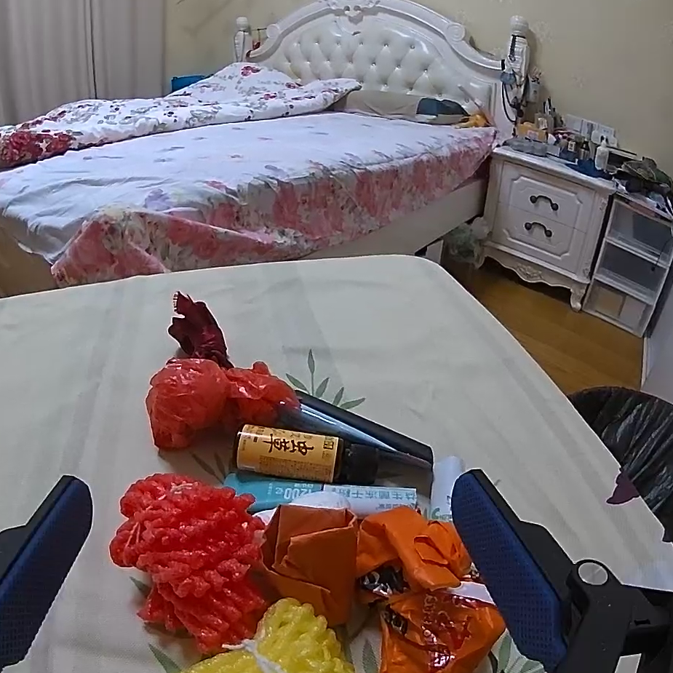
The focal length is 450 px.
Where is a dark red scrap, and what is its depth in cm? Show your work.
Pixel: (198, 325)
Edges: (179, 345), (217, 321)
Apparent size = √((217 - 179)² + (345 - 321)²) = 45 px
Actual size ≈ 3.1 cm
Distance = focal length × actual size / apparent size = 450 × 3.1 / 45 = 31.0 cm
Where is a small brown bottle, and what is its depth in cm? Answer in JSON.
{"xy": [301, 453], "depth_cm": 21.1}
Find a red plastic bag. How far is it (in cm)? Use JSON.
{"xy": [190, 398], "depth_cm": 21.6}
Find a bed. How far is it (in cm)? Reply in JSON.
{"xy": [228, 180], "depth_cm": 75.1}
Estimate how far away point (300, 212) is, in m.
0.869
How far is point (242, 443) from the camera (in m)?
0.215
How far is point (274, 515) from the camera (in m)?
0.148
